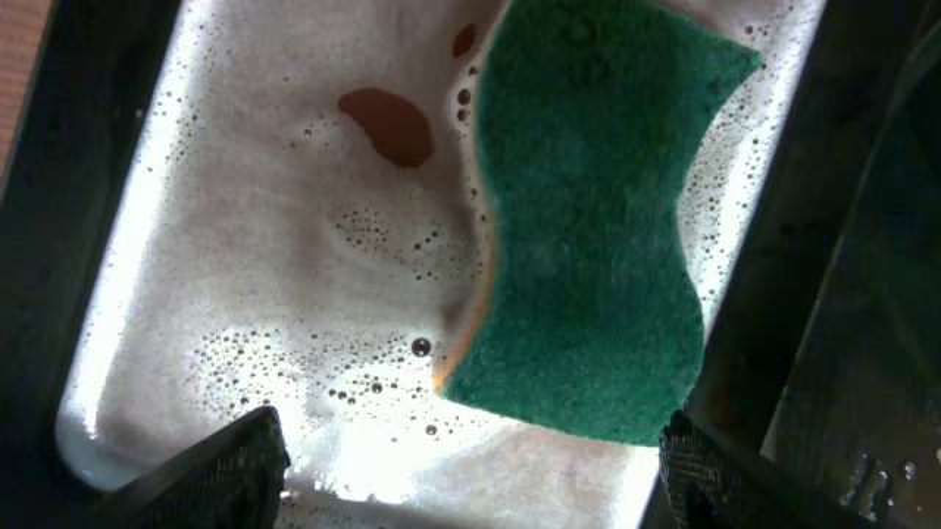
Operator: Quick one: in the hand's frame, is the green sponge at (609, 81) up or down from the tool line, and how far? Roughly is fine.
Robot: Up: 6 cm.
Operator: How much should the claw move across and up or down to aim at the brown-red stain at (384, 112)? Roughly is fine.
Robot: Left: 2 cm and up: 5 cm.
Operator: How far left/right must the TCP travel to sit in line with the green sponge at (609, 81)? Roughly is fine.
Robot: Right: 3 cm.
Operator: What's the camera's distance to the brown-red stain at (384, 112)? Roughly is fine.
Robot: Roughly 13 cm.
